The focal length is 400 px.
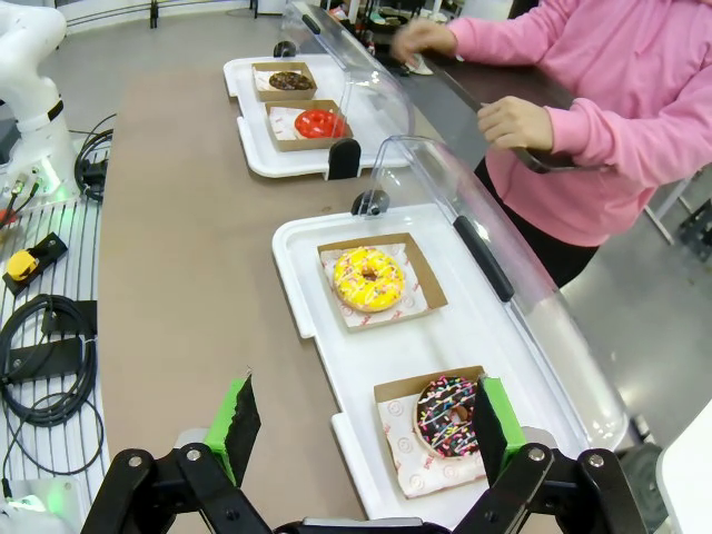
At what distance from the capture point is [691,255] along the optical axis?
245.4cm

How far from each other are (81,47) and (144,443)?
3.838 m

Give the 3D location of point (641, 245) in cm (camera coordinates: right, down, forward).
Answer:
(201.4, -21.2, 234.8)

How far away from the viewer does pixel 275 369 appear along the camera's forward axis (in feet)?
1.490

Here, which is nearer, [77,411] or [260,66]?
[77,411]

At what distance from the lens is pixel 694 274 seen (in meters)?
2.312

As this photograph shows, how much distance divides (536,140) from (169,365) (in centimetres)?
51.8

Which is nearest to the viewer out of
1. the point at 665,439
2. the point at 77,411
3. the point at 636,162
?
the point at 636,162

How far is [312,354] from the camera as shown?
0.476 meters

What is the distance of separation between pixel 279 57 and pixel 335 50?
1.228 ft

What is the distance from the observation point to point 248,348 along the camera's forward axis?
0.464 metres

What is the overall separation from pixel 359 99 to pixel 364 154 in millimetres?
208

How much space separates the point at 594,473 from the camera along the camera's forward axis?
80 millimetres

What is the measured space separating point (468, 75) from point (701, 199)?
4422 millimetres

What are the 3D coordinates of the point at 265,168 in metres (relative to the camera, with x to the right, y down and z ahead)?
(-0.146, -0.171, 0.620)

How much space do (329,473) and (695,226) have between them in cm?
353.4

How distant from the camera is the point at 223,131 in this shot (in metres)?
0.704

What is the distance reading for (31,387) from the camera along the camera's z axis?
48.5 centimetres

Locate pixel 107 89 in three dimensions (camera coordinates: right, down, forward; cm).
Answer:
(-170.0, -126.6, 216.9)

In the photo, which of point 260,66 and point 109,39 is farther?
point 109,39

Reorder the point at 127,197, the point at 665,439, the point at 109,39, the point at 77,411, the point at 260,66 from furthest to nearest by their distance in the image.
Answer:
the point at 109,39 → the point at 665,439 → the point at 260,66 → the point at 127,197 → the point at 77,411

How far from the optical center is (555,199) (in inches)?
26.58

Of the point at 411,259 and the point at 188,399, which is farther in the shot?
the point at 411,259
